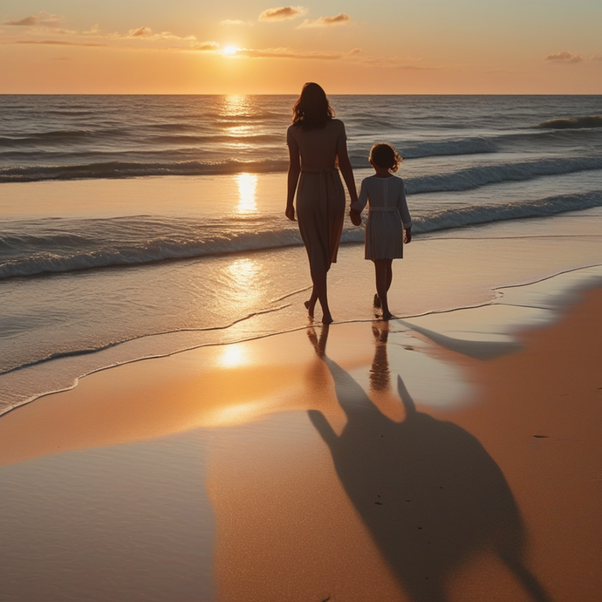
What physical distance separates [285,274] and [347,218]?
13.6ft

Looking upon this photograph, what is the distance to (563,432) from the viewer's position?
3574mm

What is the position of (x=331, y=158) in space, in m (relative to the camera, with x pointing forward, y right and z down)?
(5.68, 0.24, -1.13)

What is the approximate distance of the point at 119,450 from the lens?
136 inches

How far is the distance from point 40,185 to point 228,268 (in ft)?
32.0

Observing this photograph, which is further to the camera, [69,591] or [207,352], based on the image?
[207,352]

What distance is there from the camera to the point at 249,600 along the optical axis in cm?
234

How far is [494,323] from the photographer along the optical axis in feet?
19.3

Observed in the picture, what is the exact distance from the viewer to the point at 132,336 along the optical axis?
553 centimetres

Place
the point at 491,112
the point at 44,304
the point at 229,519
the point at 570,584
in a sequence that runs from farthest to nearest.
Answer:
the point at 491,112
the point at 44,304
the point at 229,519
the point at 570,584

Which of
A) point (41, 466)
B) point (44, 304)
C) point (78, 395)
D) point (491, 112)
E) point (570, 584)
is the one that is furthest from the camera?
point (491, 112)

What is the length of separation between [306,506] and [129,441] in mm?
1116

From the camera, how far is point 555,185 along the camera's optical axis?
1716 centimetres

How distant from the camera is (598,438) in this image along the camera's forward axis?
11.4ft

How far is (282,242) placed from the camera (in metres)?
9.82

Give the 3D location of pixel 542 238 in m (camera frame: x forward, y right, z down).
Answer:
(10.45, 3.51, -0.91)

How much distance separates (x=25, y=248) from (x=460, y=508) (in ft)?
24.4

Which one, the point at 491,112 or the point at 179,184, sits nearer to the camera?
the point at 179,184

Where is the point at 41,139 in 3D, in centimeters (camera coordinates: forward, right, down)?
(2789, -1006, -628)

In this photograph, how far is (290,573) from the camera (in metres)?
2.45

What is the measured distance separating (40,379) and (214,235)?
5337mm

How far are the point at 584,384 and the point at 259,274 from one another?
4295mm

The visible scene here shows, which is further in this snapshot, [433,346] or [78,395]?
[433,346]
